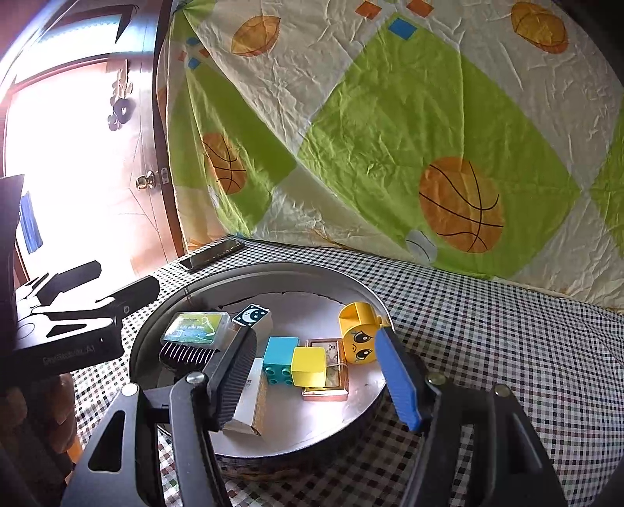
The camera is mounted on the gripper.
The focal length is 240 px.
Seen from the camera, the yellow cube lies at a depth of 20 cm.
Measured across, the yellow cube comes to 3 cm.
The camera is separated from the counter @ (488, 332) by 26 cm.
